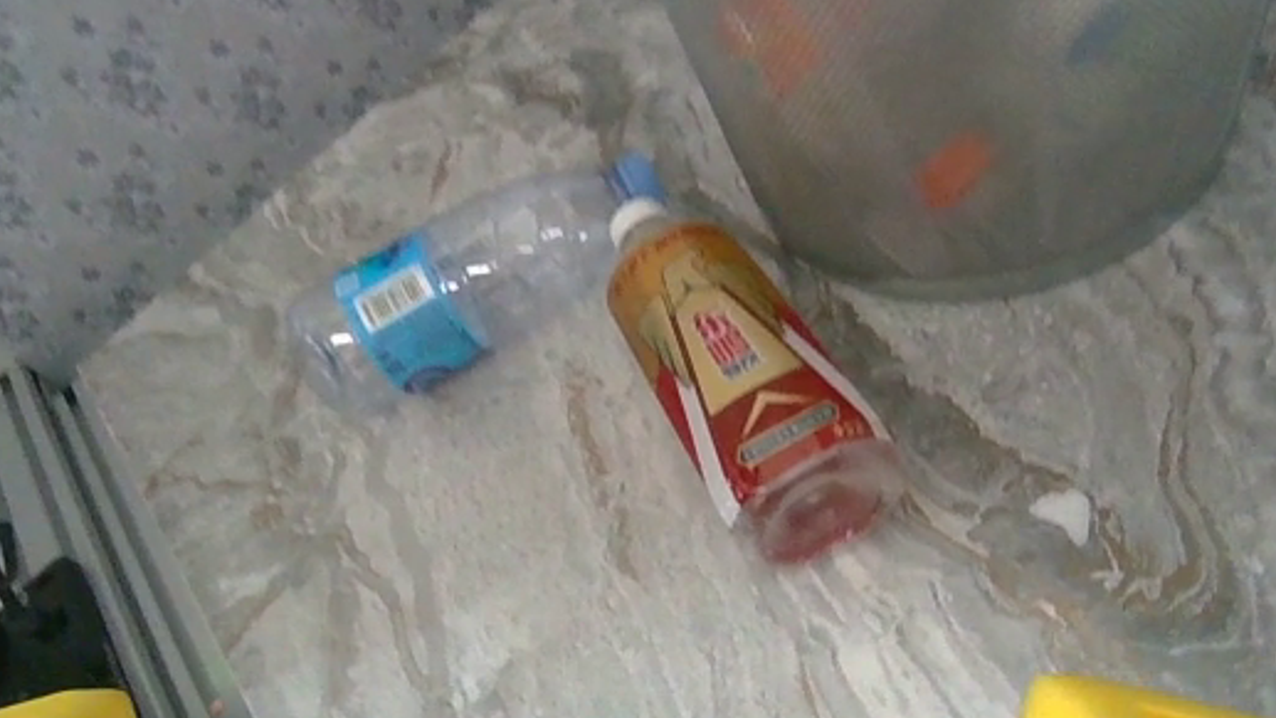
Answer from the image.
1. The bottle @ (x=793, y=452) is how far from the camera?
12.8 in
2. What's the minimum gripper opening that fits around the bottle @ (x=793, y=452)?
2.5 in
